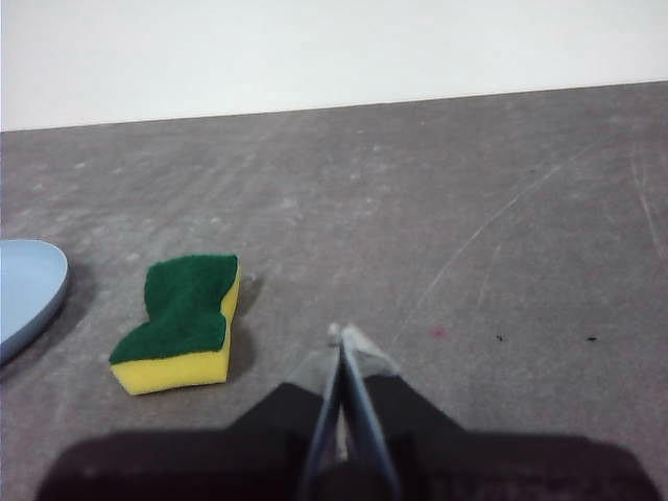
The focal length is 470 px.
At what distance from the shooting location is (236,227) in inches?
18.28

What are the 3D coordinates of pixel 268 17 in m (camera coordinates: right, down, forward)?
(-0.112, -0.353, 0.719)

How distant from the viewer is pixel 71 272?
0.428 meters

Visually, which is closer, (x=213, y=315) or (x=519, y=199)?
(x=213, y=315)

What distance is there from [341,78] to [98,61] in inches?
16.31

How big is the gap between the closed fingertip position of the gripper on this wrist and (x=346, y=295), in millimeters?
216

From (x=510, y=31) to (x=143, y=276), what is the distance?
59.9cm

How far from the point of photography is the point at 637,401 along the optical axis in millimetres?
246

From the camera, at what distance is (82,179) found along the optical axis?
62.9 centimetres

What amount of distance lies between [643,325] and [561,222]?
0.127 meters

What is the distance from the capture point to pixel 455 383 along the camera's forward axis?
269 millimetres

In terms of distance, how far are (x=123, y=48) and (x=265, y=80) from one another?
0.240 meters

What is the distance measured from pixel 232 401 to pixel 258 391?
1.6 centimetres

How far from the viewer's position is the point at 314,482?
84 mm

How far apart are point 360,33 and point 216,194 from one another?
36.0cm

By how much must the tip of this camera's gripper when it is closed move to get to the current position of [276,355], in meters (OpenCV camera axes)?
(-0.043, 0.043, 0.172)

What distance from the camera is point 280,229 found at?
0.449 metres

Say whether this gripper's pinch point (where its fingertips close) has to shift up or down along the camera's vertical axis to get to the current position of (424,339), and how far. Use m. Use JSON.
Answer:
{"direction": "down", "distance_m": 0.032}

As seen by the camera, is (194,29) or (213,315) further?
(194,29)

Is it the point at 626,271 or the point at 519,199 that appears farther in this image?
the point at 519,199

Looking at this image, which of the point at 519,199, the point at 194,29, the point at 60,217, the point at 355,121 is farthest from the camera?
the point at 194,29

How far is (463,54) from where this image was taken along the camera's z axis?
2.316 feet

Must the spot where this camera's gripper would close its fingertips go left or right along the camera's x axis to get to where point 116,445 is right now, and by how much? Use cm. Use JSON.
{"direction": "left", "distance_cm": 2.6}

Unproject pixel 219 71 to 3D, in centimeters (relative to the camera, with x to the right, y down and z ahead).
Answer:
(-20.1, -29.2, 77.5)

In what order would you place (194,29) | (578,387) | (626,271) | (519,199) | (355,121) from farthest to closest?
(194,29) > (355,121) > (519,199) > (626,271) > (578,387)

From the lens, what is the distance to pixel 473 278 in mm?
348

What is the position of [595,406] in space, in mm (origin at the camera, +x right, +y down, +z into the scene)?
(132, 82, 247)
